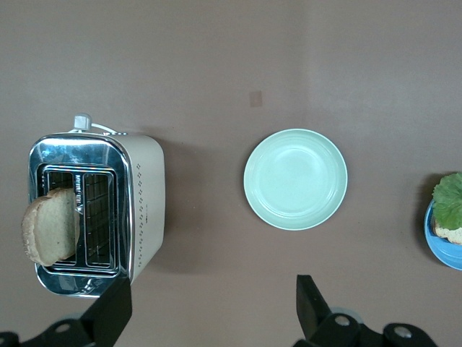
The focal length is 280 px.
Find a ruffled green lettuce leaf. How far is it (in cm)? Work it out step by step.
Pixel: (446, 191)
Endpoints: (447, 176), (447, 228)
Apparent size = 228 - 176 = 52 px
Actual size: about 9.9 cm
Depth = focal length * actual size / apparent size = 280 * 9.9 / 52 = 53.3 cm
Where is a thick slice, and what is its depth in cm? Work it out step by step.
Pixel: (50, 220)
Endpoints: (50, 191), (50, 265)
Apparent size = 265 - 191 = 74 px
Actual size: about 10.2 cm
Depth = focal length * actual size / apparent size = 280 * 10.2 / 74 = 38.6 cm
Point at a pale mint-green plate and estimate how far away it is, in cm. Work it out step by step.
Pixel: (296, 176)
Endpoints: (244, 179), (346, 179)
Apparent size = 346 - 244 = 102 px
Actual size: about 19.7 cm
Depth = focal length * actual size / apparent size = 280 * 19.7 / 102 = 54.1 cm
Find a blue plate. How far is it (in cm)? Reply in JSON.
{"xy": [448, 252], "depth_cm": 55.9}
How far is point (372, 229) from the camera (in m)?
0.57
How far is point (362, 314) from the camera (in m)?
0.60
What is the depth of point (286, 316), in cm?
60.7
